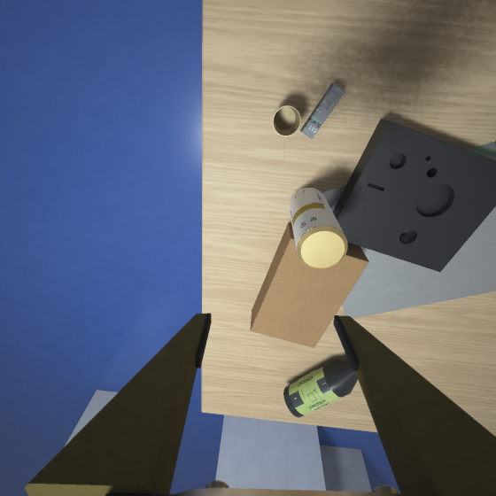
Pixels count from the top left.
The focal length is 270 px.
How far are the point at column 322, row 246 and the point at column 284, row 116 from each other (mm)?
~176 millimetres

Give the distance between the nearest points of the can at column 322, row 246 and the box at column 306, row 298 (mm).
~9 millimetres

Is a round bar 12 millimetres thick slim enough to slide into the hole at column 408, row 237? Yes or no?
yes

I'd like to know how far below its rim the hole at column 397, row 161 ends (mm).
~12 millimetres

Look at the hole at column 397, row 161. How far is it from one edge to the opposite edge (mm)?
~20 millimetres

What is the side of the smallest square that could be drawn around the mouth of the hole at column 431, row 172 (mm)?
~12 millimetres

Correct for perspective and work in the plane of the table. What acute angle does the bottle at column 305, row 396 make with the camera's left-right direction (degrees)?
~47°

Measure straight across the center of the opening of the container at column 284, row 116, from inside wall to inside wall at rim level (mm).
~30 millimetres

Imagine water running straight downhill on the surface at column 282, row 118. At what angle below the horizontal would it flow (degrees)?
~0°

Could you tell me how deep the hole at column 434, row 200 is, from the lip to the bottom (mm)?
~11 millimetres

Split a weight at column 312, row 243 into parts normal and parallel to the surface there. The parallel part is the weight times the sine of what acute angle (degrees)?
~0°

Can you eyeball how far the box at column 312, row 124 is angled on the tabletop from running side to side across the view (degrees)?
~58°

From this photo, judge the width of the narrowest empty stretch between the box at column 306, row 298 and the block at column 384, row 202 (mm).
~8 millimetres

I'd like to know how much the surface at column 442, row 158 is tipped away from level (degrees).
~0°

